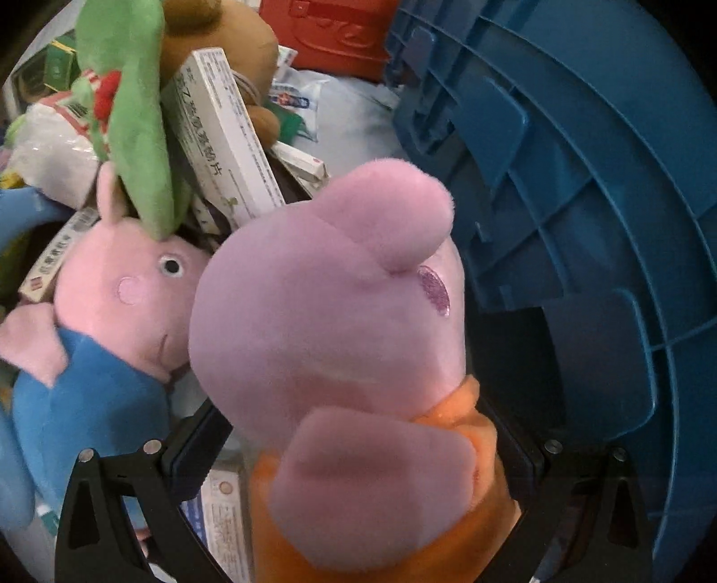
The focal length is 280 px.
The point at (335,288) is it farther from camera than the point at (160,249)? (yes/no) no
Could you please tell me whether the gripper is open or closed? The gripper is open, with its two jaws spread apart.
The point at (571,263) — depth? 7.5 cm
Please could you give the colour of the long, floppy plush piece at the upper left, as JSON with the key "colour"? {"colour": "green"}
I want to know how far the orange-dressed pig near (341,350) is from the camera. 6.9 cm
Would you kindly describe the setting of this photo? It shows a cluttered pile of soft toys and small boxes beside a large ribbed plastic bin or lid.
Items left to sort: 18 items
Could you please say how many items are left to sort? 18 items
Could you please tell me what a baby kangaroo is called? A joey
